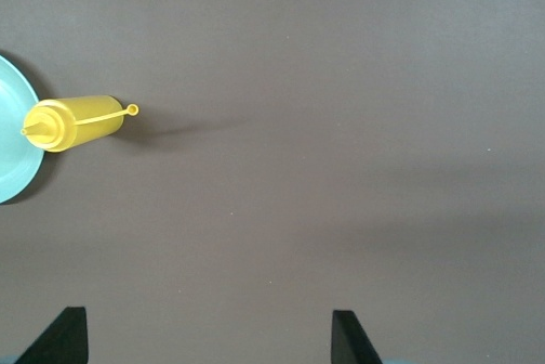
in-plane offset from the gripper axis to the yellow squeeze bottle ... left: 15cm and up: 7cm
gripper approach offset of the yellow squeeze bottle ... 22cm
